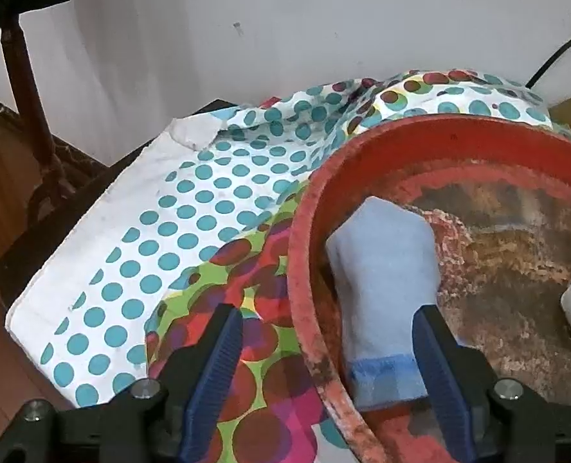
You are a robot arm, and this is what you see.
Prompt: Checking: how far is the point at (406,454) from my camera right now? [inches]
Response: 5.7

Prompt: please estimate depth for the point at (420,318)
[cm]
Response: 10.8

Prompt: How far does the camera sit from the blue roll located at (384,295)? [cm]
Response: 16.5

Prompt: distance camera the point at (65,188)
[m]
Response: 0.892

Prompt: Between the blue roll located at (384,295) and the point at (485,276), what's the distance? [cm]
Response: 9.6

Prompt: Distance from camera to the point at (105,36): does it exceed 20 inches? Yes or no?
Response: Yes

